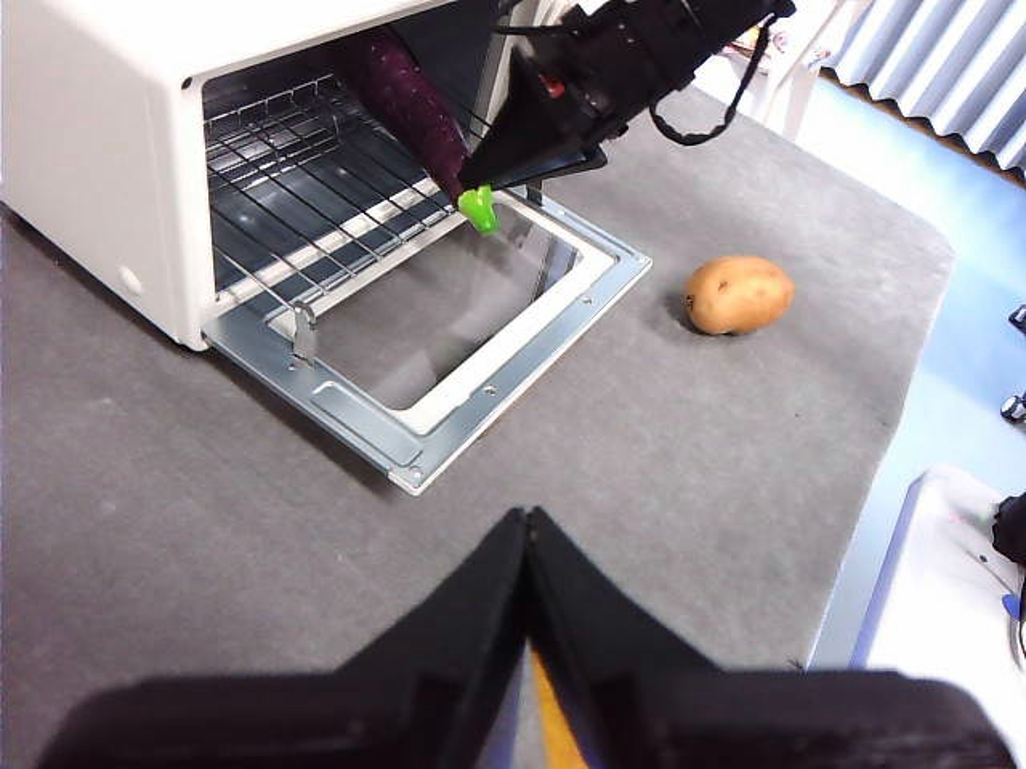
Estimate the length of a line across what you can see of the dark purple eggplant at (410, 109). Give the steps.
True size ≈ 4.1 cm
Opposite edges: (388, 129), (435, 88)
Apparent size = √((435 - 388)² + (129 - 88)²) = 62 px
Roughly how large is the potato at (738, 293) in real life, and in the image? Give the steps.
True size ≈ 8.7 cm
Opposite edges: (684, 297), (793, 291)
Apparent size = √((793 - 684)² + (297 - 291)²) = 109 px
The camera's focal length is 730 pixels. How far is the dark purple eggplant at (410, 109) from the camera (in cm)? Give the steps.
Distance from the camera = focal length · true size / apparent size = 730 · 4.1 / 62 = 48.3 cm
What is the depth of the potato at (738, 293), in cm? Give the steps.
Distance from the camera = focal length · true size / apparent size = 730 · 8.7 / 109 = 58.3 cm
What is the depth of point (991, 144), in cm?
294.6
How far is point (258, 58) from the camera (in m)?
0.334
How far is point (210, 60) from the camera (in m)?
0.310
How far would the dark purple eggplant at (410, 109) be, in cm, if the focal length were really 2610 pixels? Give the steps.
Distance from the camera = focal length · true size / apparent size = 2610 · 4.1 / 62 = 172.6 cm
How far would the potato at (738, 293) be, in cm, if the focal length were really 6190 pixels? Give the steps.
Distance from the camera = focal length · true size / apparent size = 6190 · 8.7 / 109 = 494.1 cm
